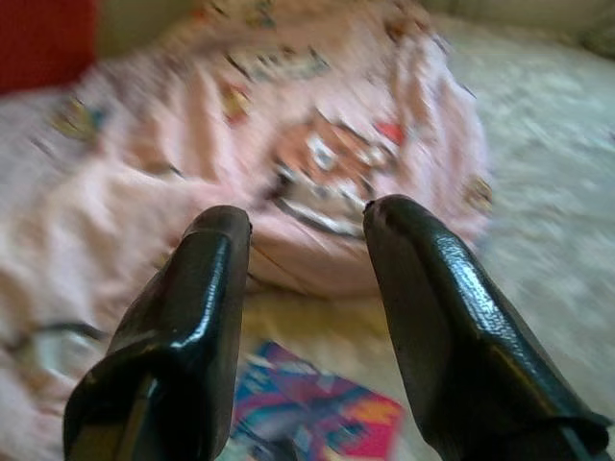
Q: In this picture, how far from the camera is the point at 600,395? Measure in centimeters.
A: Approximately 38 centimeters
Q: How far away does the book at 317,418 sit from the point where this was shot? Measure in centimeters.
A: Approximately 34 centimeters
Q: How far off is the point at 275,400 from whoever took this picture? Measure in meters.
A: Approximately 0.34 meters
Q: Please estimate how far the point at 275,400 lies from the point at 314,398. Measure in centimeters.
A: Approximately 4 centimeters
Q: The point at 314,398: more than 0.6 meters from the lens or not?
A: No
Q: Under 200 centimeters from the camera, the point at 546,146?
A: Yes
